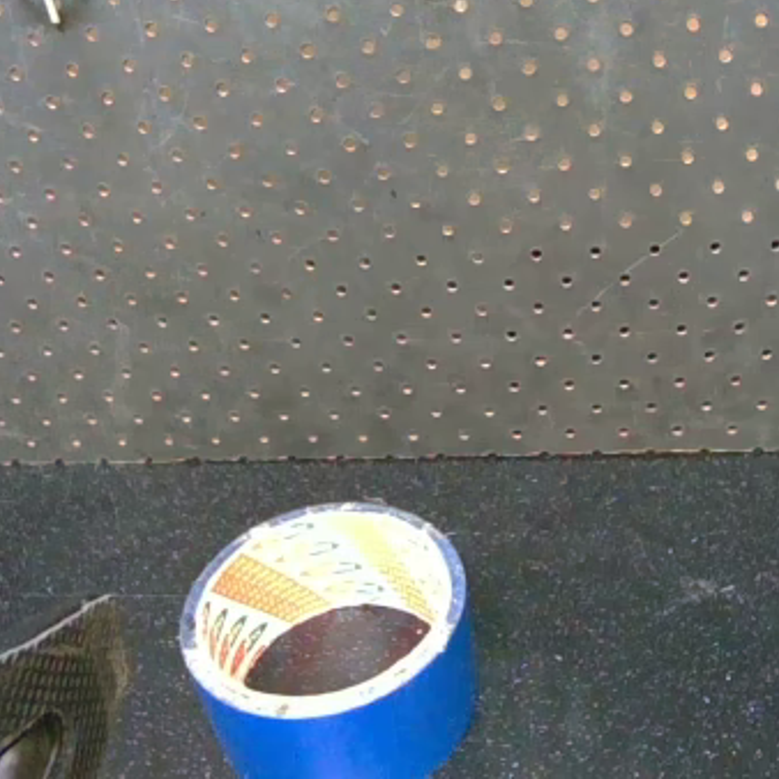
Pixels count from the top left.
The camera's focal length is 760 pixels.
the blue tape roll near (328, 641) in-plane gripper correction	Left by 61 millimeters / down by 153 millimeters.
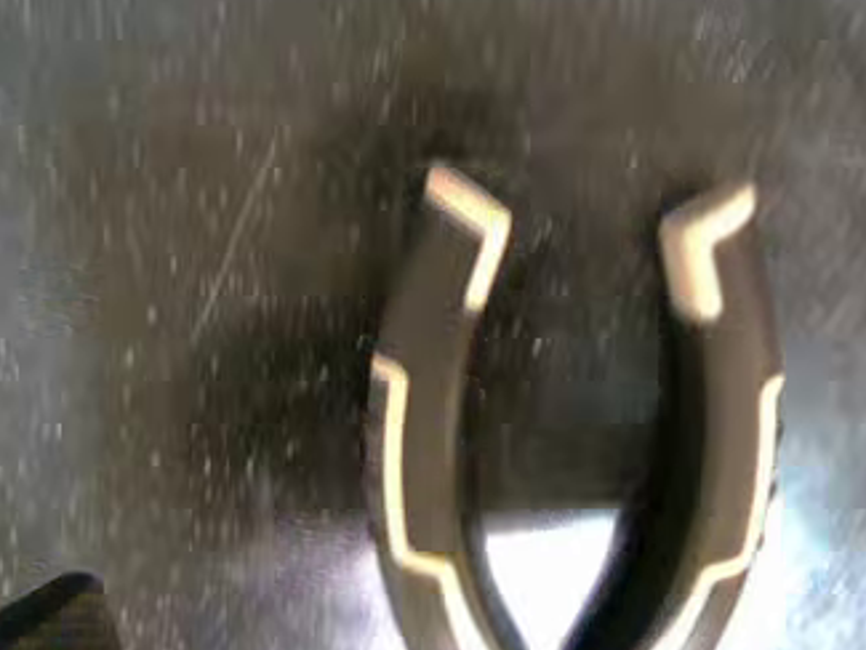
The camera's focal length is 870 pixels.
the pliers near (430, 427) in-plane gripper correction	Left by 12 millimeters / up by 12 millimeters.
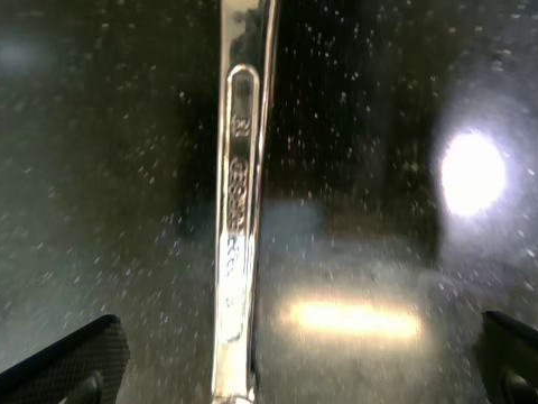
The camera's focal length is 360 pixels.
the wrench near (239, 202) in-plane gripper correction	Left by 19 millimeters / up by 24 millimeters.
